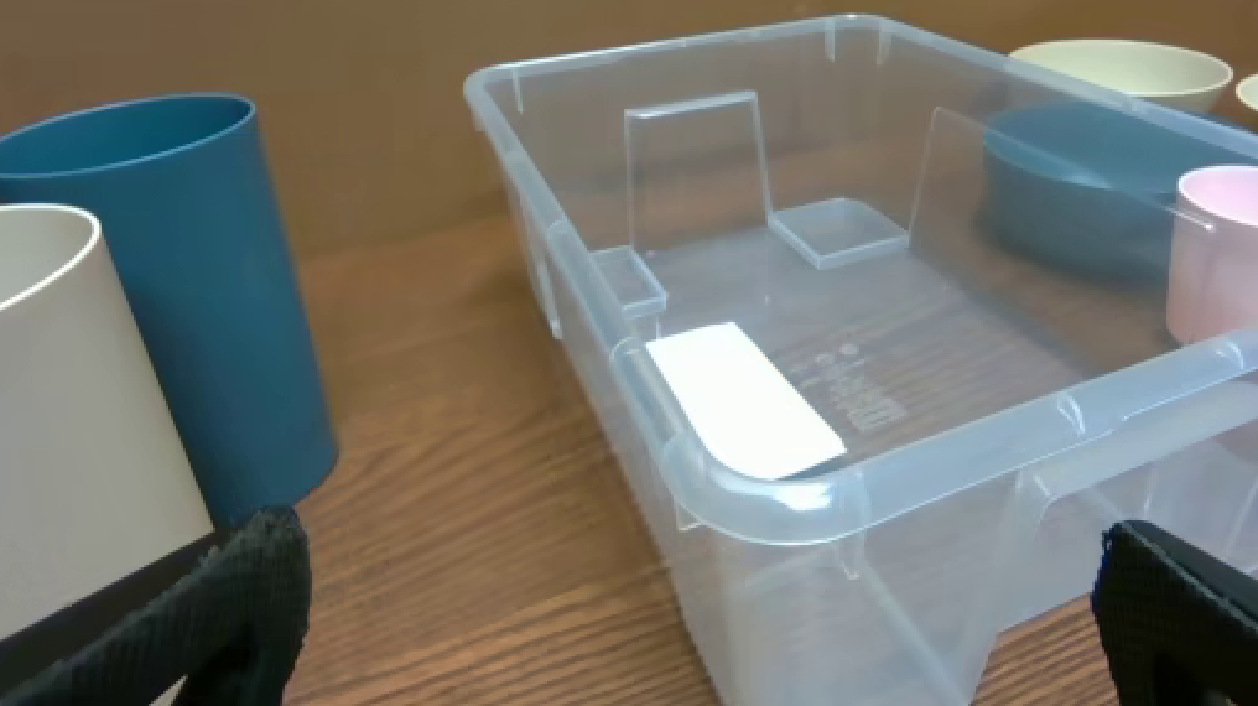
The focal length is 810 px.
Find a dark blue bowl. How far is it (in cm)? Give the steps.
Pixel: (1088, 164)
Opposite edges: (1075, 272), (1128, 117)
Apparent span = √((1128 − 1075)² + (272 − 117)²) = 164 px
Actual span ≈ 8.2 cm
Distance from the camera = focal length × actual span ÷ apparent span = 810 × 8.2 ÷ 164 = 40.5 cm
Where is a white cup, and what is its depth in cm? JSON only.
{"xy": [53, 479], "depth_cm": 20.4}
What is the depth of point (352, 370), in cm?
44.4
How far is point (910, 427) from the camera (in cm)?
37.3
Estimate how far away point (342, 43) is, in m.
0.53
